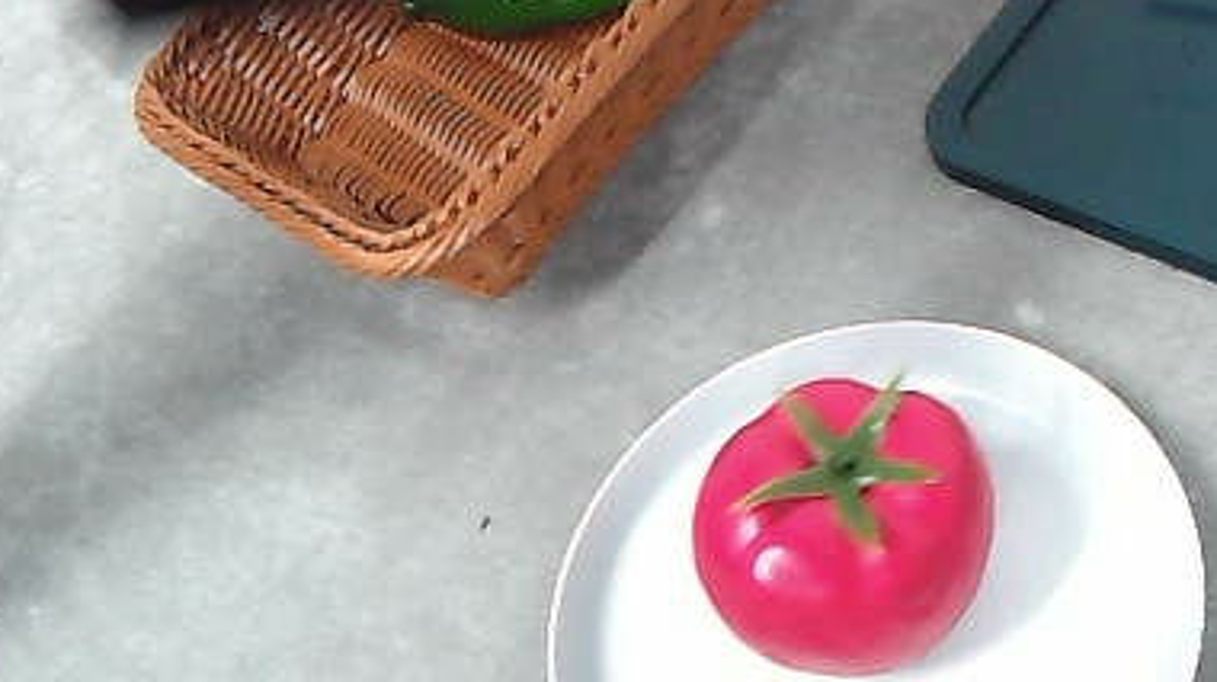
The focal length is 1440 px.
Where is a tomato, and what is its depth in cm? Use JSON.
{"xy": [843, 520], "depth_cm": 36.2}
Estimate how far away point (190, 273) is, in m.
0.595
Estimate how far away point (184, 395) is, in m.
0.563
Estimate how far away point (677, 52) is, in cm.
51.2
